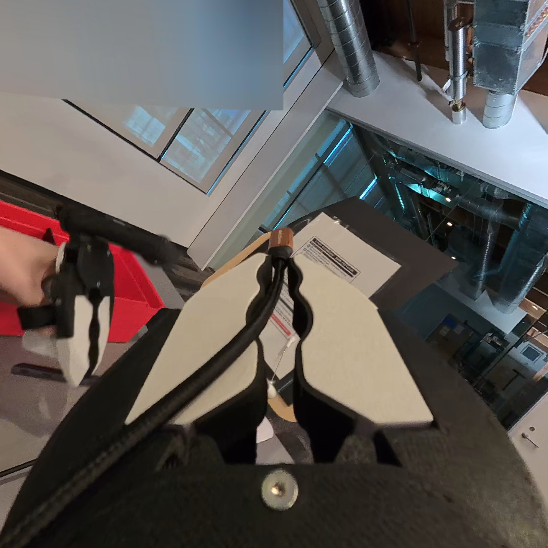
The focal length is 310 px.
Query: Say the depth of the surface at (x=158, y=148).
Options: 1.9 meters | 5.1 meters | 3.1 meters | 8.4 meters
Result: 3.1 meters
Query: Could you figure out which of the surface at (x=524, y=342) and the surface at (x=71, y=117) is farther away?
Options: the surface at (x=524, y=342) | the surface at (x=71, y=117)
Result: the surface at (x=524, y=342)
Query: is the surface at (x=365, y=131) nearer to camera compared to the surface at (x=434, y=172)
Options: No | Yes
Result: No
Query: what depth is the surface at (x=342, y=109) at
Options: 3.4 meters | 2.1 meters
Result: 3.4 meters
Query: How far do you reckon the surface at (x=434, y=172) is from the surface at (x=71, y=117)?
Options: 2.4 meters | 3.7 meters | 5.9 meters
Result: 3.7 meters
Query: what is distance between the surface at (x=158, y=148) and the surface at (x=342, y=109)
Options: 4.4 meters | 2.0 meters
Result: 2.0 meters
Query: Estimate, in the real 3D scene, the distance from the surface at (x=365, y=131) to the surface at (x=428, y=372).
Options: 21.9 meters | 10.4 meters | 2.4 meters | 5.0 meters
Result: 5.0 meters
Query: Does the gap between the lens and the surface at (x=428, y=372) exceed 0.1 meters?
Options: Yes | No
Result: No
